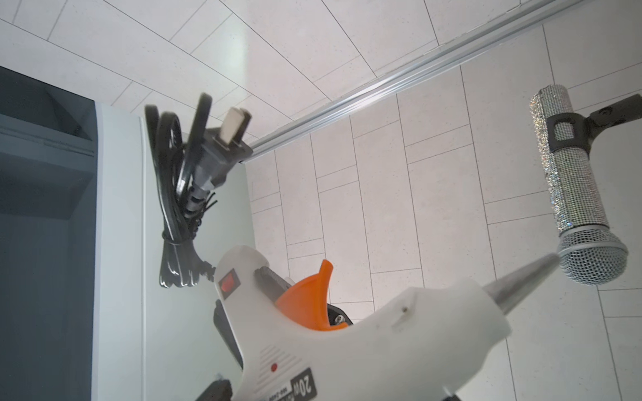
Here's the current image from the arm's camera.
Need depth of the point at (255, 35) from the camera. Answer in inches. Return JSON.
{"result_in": 21.3}

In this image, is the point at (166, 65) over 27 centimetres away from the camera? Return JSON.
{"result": true}

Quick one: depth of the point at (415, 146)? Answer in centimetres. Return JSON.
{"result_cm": 64.2}

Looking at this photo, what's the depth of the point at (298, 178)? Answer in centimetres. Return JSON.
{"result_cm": 82.3}

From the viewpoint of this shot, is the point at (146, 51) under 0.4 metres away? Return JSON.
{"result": false}

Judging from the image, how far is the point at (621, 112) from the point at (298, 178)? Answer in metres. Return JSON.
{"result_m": 0.648}

